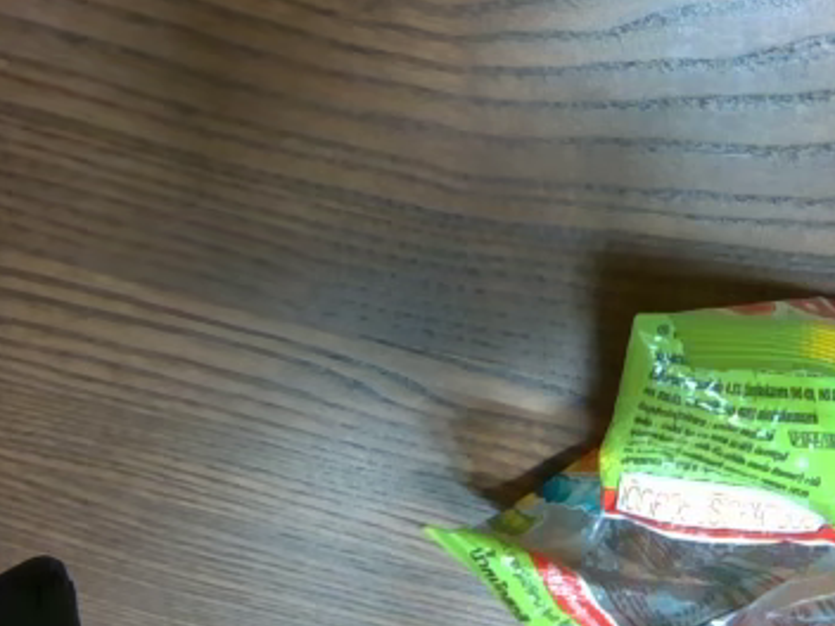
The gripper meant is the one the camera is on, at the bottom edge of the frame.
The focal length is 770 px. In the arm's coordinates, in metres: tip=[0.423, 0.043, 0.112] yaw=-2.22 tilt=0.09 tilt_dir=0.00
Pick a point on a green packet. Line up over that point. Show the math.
Green packet: at (824, 456)
Where the gripper would land: (491, 288)
Gap right in the image ≈ 0.071 m
Gap up in the image ≈ -0.016 m
Image right, in the arm's axes = (cos(yaw), sin(yaw)) = (cos(-2.22), sin(-2.22)) = (-0.605, -0.797)
Image up, in the arm's axes = (-sin(yaw), cos(yaw)) = (0.797, -0.605)
Move = gap right × image right + gap up × image up = 0.071 × (-0.605, -0.797) + (-0.016) × (0.797, -0.605) = (-0.056, -0.047) m
Goal = tip + move = (0.423, 0.043) + (-0.056, -0.047) = (0.367, -0.004) m
Distance to move = √((-0.056)² + (-0.047)²) = 0.073 m
Lined up before the move (within 0.02 m)? 0.073 ≥ 0.02, so no
